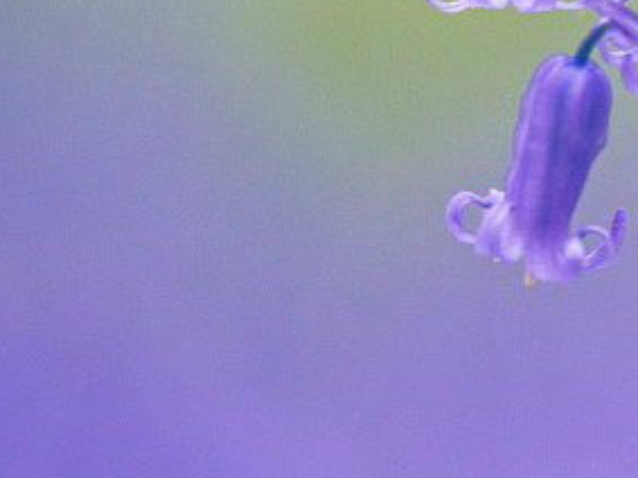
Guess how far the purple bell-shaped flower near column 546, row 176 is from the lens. Approx. 21 centimeters
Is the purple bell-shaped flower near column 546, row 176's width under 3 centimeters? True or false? True
